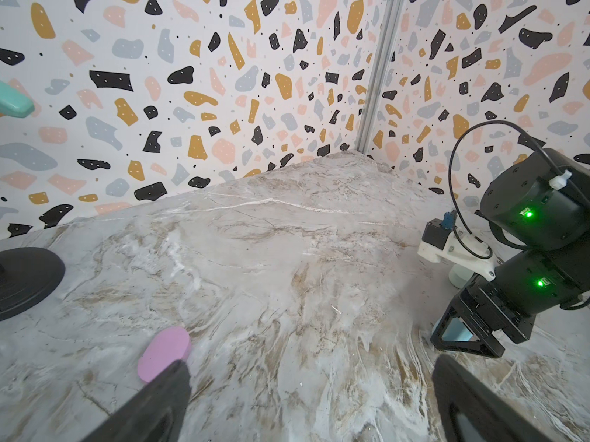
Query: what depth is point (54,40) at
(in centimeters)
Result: ~36.8 cm
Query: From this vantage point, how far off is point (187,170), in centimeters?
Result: ~56.9 cm
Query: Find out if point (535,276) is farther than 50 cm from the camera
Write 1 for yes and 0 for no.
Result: 0
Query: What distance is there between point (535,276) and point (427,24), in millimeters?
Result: ~662 mm
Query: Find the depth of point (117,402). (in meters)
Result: ~0.258 m
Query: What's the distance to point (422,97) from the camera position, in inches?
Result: ~27.1 in
